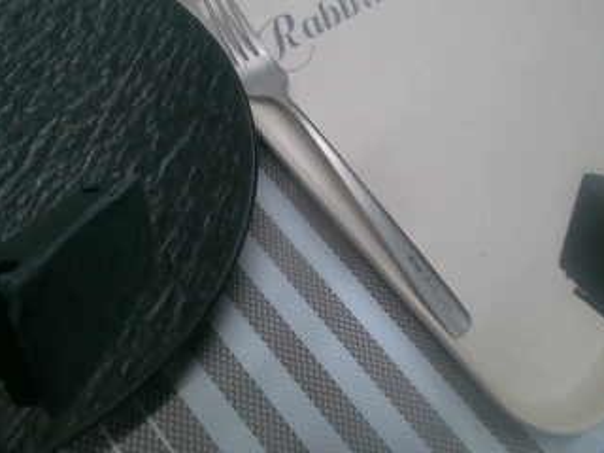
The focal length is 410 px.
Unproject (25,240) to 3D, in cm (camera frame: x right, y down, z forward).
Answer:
(-4.1, 0.2, 6.4)

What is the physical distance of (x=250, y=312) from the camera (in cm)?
16.0

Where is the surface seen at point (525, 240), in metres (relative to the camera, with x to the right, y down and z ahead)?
(0.103, 0.006, 0.181)

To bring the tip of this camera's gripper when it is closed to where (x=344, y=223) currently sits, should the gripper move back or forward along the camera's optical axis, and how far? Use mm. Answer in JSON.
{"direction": "forward", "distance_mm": 62}

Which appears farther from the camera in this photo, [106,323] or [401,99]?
[401,99]

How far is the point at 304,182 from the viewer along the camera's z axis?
175 millimetres

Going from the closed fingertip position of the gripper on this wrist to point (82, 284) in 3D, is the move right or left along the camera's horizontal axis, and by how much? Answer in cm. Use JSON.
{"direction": "left", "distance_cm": 4.7}

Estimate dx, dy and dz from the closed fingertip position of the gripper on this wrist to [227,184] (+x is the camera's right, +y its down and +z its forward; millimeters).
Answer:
(-40, -11, 49)

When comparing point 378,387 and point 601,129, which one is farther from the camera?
point 601,129

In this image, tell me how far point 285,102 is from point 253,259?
7.5 centimetres

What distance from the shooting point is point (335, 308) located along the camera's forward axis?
16.4 cm

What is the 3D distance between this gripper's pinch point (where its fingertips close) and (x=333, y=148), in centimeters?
8.5

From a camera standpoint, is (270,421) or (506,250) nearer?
(270,421)

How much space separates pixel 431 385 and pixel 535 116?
148mm

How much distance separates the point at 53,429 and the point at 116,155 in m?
0.096

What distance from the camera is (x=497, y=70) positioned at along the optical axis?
213 mm

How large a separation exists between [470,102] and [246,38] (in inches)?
4.62

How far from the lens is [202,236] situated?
14.9cm

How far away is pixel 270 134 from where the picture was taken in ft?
0.601

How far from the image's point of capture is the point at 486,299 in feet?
0.557

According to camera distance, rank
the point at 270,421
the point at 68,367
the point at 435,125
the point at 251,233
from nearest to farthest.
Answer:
the point at 68,367, the point at 270,421, the point at 251,233, the point at 435,125

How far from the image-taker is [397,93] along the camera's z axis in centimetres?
20.2

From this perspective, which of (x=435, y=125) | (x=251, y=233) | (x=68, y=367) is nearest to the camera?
(x=68, y=367)

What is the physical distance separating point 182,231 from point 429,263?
0.328 feet

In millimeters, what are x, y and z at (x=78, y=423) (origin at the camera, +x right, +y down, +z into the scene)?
(-65, 57, 124)

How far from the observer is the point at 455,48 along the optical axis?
0.216 m

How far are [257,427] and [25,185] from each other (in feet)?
0.405
